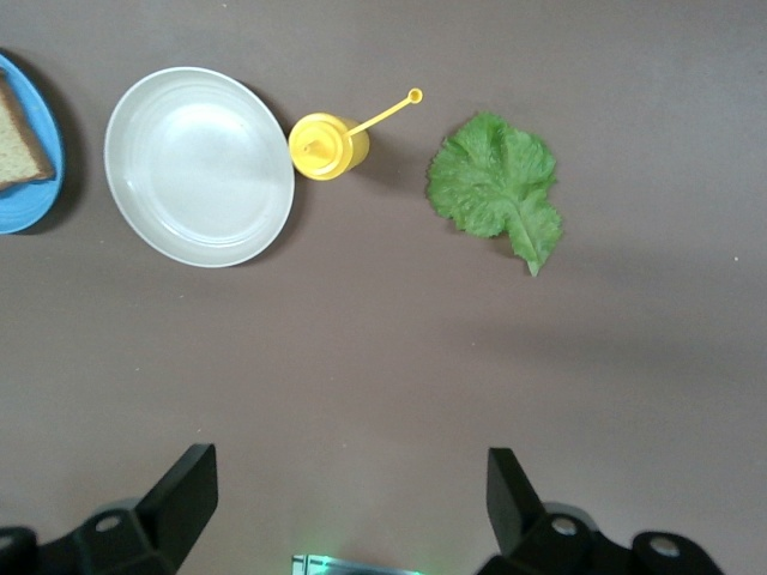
[request] Is the breadth of the leaf seen at (491, 173) smaller than 12 inches? Reply YES or NO.
[reply] YES
[request] Estimate depth: the leaf seen at (491, 173). Measure in inches.
[reply] 17.9 inches
[request] Before the grasp: does the plate seen at (198, 164) fit within a 4 inches grip aperture? Reply YES or NO.
[reply] NO
[request] Give me the depth of the plate seen at (198, 164). Measure in inches.
[reply] 19.1 inches
